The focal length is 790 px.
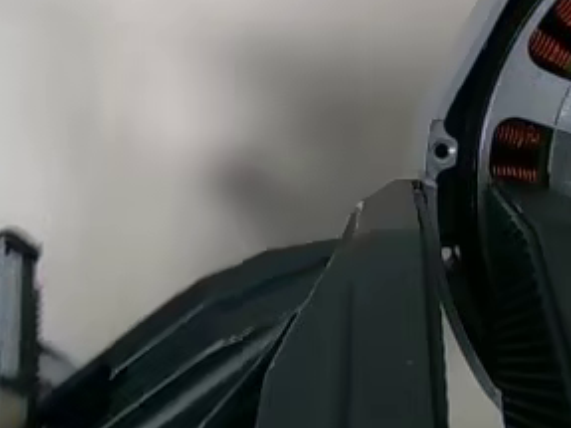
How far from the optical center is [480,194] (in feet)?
0.317

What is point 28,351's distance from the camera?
0.151 meters

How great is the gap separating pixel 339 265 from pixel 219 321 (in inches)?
2.43

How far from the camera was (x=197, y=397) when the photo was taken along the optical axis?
12.9 centimetres

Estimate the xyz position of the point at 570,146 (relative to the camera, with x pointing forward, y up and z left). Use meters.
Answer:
(0.096, 0.008, -0.036)

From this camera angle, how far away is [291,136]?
8.53 inches

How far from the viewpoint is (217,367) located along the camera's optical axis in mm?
129

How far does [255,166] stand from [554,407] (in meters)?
0.167

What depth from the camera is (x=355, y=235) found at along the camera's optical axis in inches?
3.15

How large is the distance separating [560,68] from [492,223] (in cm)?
2.5

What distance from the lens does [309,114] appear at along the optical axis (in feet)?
0.698

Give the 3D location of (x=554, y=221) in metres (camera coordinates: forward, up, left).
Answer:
(0.076, -0.001, -0.026)

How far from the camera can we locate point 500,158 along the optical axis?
0.325 ft

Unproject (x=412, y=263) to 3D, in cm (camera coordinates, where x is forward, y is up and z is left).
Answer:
(7.4, -0.5, -1.2)

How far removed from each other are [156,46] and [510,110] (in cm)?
18.1

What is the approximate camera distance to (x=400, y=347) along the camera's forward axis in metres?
0.065
